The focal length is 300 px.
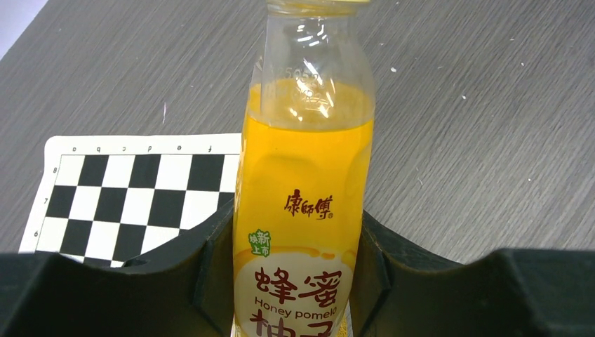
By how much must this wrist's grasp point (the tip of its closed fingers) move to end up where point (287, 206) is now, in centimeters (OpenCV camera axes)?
(0.0, -0.8, -6.1)

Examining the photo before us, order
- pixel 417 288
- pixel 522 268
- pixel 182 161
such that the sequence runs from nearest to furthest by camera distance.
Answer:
pixel 522 268
pixel 417 288
pixel 182 161

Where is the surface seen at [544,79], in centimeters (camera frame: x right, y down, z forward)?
(18.7, -6.8, 22.8)

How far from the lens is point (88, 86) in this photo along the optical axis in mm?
378

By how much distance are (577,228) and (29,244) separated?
0.508 meters

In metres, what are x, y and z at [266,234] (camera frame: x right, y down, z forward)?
(-0.009, 0.020, 0.092)

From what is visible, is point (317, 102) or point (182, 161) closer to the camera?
point (317, 102)

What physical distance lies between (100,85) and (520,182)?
0.447 m

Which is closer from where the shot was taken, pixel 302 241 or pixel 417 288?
pixel 417 288

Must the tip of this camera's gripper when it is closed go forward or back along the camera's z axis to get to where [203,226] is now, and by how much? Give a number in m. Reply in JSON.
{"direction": "back", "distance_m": 0.044}

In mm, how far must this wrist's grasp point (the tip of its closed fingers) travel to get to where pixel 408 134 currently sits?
144

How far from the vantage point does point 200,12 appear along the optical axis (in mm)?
353

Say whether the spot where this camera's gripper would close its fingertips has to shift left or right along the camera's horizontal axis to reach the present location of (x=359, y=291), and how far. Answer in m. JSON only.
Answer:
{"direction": "right", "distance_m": 0.025}

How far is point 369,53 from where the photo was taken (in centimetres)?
27.6

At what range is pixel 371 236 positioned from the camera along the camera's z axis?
95 mm

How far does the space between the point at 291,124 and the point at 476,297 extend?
0.192 ft

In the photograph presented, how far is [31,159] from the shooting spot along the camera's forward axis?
0.374 m

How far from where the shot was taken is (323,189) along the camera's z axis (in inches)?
3.41

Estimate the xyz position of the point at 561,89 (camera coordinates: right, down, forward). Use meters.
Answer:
(0.196, -0.059, 0.223)

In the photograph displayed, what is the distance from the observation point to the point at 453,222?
221 millimetres

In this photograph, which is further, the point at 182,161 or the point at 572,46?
the point at 182,161

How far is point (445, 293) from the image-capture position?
4.9cm

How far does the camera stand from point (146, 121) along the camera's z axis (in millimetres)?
334

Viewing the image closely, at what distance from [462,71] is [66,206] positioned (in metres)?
0.422

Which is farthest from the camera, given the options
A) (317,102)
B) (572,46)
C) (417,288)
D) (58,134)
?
(58,134)

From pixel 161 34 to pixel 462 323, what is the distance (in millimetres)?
413

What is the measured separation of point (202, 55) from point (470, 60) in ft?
0.871
